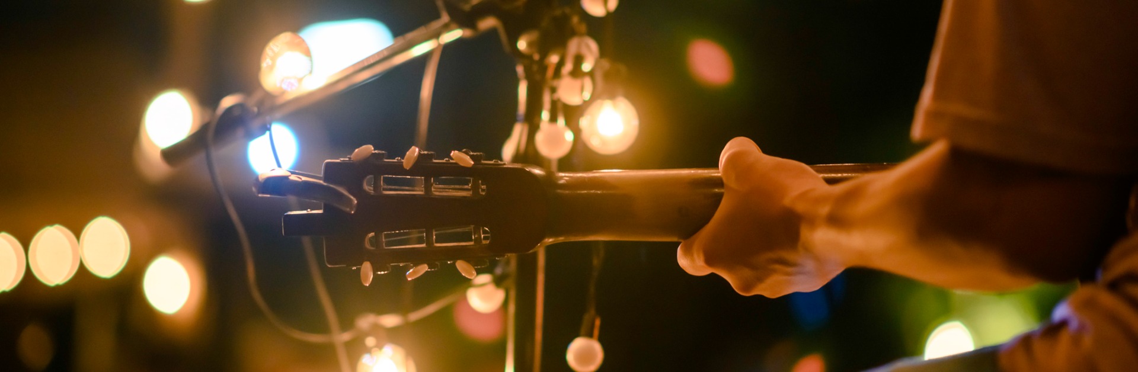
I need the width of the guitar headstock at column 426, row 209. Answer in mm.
79mm.
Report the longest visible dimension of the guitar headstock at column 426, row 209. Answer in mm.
185mm.
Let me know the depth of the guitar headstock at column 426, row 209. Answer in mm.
413mm.
